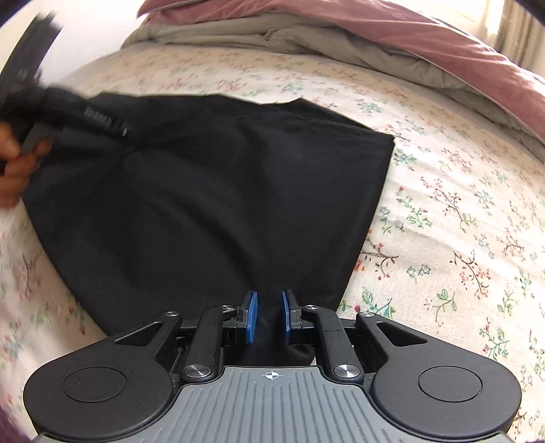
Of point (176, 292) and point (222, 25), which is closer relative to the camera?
point (176, 292)

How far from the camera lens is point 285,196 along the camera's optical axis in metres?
0.18

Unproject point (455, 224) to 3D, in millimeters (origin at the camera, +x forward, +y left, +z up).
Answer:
(208, -182, 11)

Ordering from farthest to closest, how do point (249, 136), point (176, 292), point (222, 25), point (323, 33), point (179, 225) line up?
point (222, 25) → point (323, 33) → point (249, 136) → point (179, 225) → point (176, 292)

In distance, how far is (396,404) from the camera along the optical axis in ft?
0.14

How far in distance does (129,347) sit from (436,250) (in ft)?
0.74

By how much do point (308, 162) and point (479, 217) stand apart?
20.9cm

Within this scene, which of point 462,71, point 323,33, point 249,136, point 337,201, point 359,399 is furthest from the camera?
point 323,33

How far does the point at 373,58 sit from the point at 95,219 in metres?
0.61

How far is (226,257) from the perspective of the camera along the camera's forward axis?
0.512ft

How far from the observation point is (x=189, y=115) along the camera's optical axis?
266 mm

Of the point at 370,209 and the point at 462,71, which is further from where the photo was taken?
the point at 462,71

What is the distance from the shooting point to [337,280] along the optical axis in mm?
150

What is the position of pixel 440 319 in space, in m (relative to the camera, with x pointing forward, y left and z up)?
(0.154, -0.125, -0.063)

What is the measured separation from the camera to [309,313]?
0.10m

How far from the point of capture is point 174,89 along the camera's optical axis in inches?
14.08

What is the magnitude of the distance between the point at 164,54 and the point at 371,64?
1.760 feet

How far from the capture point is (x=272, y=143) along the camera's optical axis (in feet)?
0.70

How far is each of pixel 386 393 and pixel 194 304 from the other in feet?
0.39

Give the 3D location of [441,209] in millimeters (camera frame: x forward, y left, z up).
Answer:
(219, -172, 27)

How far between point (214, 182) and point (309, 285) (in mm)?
106

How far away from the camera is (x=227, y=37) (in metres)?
0.54

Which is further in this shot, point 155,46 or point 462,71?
point 155,46
